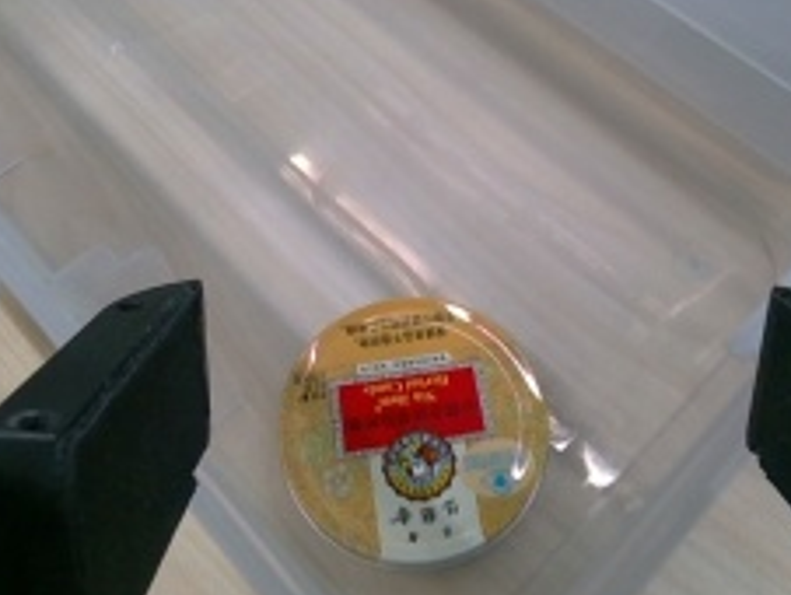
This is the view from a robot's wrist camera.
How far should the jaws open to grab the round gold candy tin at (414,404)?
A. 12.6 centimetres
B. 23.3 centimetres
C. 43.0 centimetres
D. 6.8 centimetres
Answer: D.
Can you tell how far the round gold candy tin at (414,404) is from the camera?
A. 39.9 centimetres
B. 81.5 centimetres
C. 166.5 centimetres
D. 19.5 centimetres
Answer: D.
